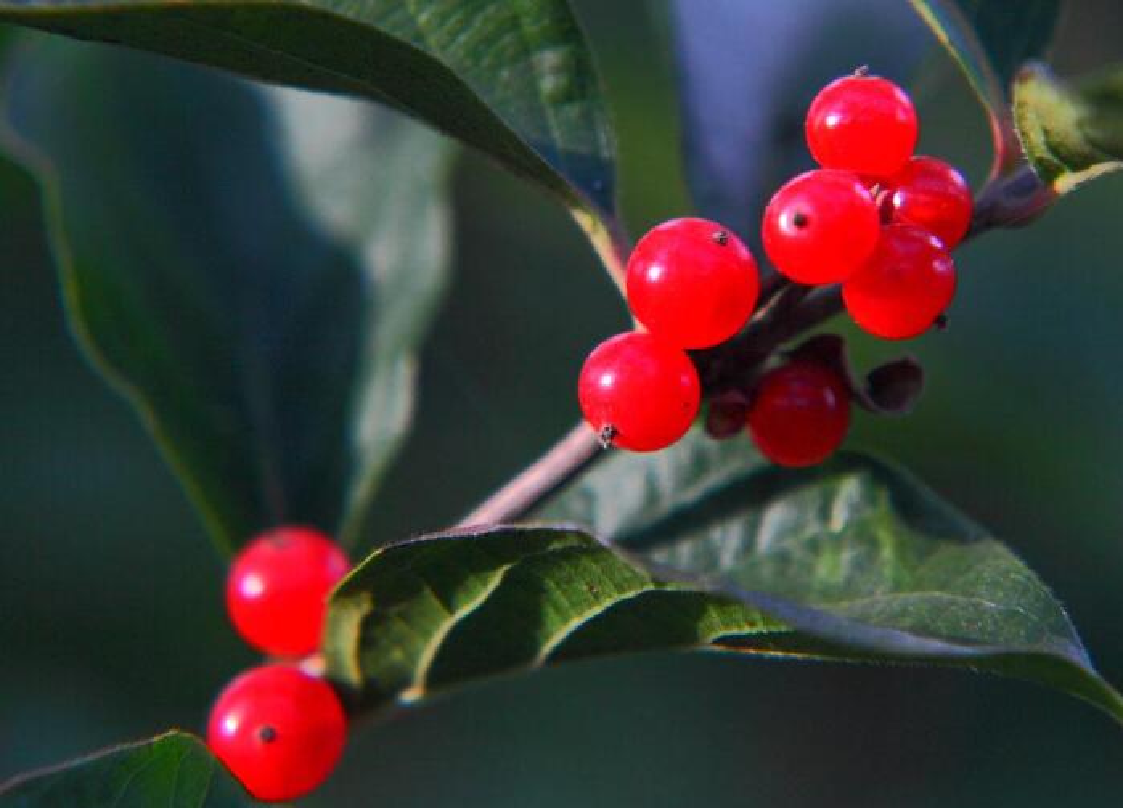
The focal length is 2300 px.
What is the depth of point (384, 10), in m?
0.13
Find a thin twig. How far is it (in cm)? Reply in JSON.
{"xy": [540, 479], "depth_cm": 12.9}
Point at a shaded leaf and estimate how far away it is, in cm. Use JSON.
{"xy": [505, 612], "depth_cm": 12.6}
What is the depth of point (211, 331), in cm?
15.9
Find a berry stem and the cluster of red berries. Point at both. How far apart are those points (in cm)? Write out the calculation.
Berry stem: pixel (741, 349), depth ~ 12.6 cm
Cluster of red berries: pixel (810, 246), depth ~ 11.4 cm
Difference in the image plane ~ 0.5 cm
Depth difference = 12.6 - 11.4 = 1.2 cm
Distance = sqrt(difference in the image plane**2 + depth difference**2) = sqrt(0.5**2 + 1.2**2) = 1.3 cm
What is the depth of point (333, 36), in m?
0.11
